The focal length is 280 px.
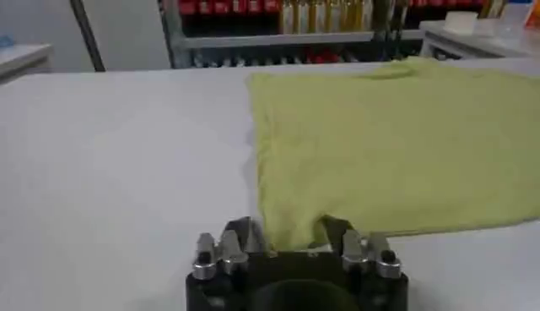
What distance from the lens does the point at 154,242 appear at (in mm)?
217

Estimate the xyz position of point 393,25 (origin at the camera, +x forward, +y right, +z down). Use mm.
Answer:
(1199, 532, -577)

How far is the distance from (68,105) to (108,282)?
0.36 m

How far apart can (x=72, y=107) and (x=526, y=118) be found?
2.122 ft

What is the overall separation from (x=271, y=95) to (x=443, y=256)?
1.042 ft

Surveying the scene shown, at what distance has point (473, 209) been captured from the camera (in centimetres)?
23.6

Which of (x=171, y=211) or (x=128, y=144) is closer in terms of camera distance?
(x=171, y=211)

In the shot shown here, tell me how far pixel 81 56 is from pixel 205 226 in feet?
6.80

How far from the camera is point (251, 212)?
242 millimetres

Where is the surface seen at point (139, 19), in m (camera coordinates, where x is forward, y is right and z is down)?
(1.696, -0.806, -0.858)

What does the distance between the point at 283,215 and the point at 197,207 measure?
76 mm

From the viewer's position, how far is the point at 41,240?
0.22 metres

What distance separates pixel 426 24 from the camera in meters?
1.13

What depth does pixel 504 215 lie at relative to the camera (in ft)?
0.75

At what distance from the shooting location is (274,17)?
126.8cm

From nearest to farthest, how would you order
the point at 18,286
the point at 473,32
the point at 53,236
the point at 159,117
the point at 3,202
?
1. the point at 18,286
2. the point at 53,236
3. the point at 3,202
4. the point at 159,117
5. the point at 473,32

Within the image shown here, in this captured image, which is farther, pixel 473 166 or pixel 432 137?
pixel 432 137

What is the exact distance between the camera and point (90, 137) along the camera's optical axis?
1.155ft

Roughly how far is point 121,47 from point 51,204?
186.9cm

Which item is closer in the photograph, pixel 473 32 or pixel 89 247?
pixel 89 247

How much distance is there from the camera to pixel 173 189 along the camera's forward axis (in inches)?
10.50

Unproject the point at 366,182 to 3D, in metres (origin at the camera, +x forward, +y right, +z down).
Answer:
(0.267, 0.092, 0.023)

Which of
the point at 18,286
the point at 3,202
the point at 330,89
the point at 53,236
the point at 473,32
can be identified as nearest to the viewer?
the point at 18,286
